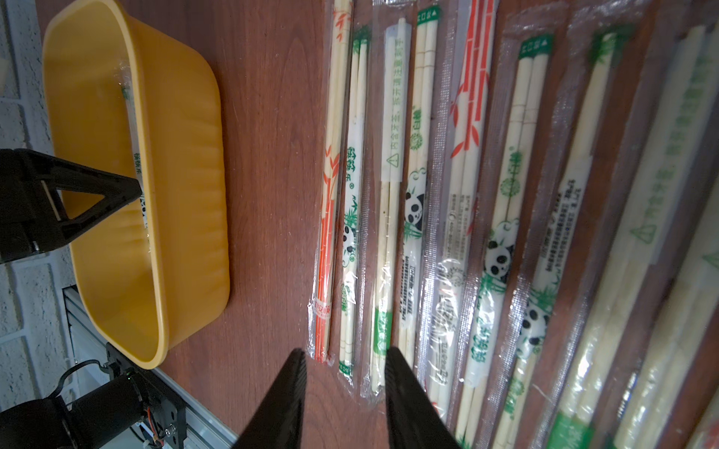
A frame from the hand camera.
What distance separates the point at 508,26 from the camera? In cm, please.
About 10.6 centimetres
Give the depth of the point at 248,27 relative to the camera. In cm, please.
About 17.2 centimetres
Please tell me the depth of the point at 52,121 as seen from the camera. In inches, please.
About 8.5 inches
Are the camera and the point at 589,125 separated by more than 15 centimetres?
No
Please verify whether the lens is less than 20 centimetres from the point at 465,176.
Yes
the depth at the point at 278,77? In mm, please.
About 166 millimetres
